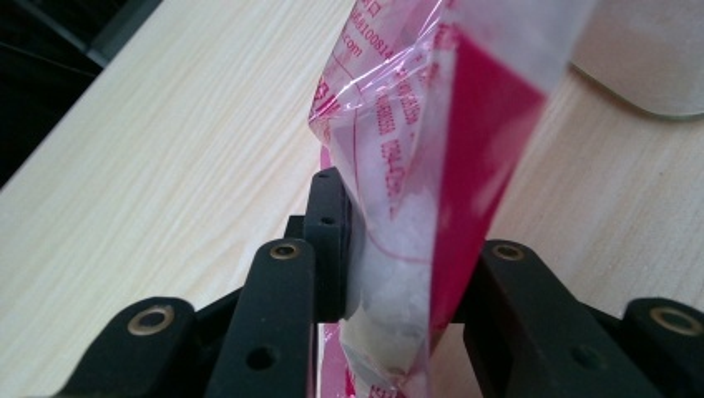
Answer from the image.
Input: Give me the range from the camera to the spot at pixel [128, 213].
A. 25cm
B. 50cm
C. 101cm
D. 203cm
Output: A.
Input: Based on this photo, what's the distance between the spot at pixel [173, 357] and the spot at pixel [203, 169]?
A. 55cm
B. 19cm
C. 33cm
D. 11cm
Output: B.
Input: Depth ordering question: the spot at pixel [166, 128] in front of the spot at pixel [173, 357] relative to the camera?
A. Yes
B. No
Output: B.
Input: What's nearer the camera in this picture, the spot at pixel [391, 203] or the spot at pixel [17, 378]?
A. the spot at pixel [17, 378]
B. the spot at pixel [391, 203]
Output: B.
